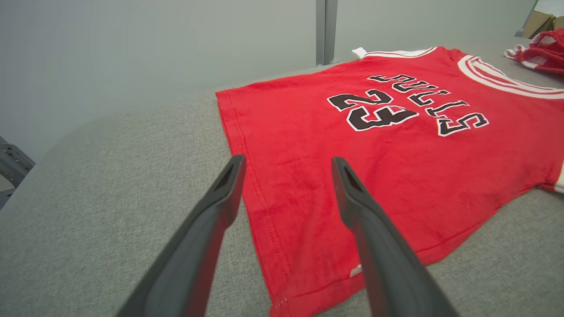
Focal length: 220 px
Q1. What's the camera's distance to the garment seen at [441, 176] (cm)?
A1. About 18.1 centimetres

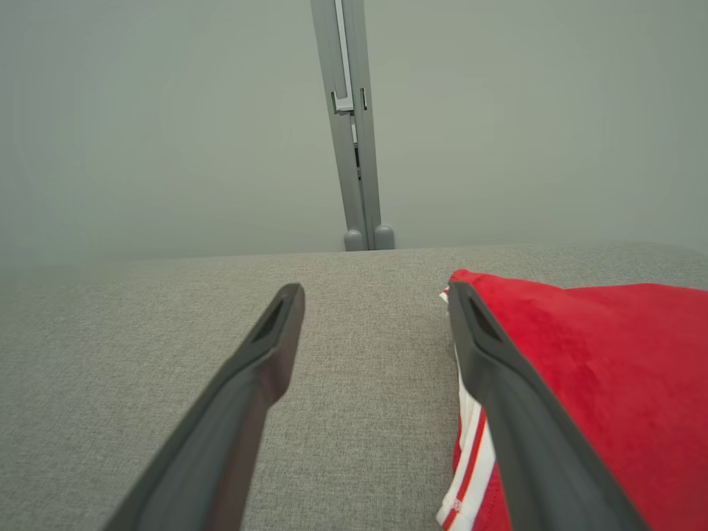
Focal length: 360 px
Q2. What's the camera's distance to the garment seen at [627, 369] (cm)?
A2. About 18.8 centimetres

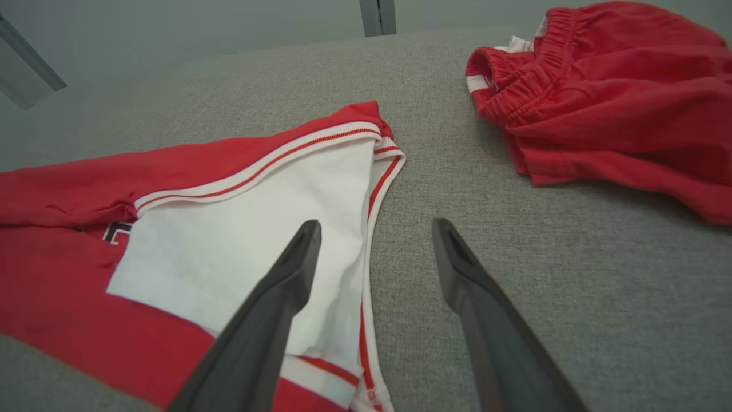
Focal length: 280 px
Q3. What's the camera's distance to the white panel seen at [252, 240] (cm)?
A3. About 15.5 centimetres

